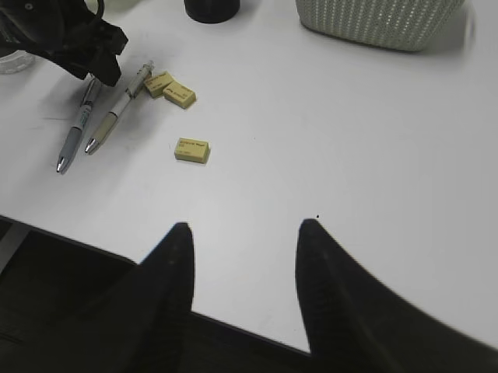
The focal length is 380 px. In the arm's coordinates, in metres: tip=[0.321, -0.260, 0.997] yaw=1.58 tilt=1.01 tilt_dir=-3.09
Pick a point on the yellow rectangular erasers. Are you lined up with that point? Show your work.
Yellow rectangular erasers: pixel (192, 149)
Spot straight below the gripper: (265, 352)
Error right in the picture ≈ -0.062 m
Error up in the picture ≈ 0.182 m
Picture right, in the arm's axes = (cos(yaw), sin(yaw)) = (cos(1.58), sin(1.58)) = (-0.009, 1.000)
Picture up, in the arm's axes = (-sin(yaw), cos(yaw)) = (-1.000, -0.009)
Move = error right × picture right + error up × picture up = -0.062 × (-0.009, 1.000) + 0.182 × (-1.000, -0.009) = (-0.181, -0.064) m
Goal = tip + move = (0.321, -0.260) + (-0.181, -0.064) = (0.140, -0.324) m
Length of the move = √((-0.181)² + (-0.064)²) = 0.192 m
Lined up (within 0.02 m)? 0.192 ≥ 0.02, so no
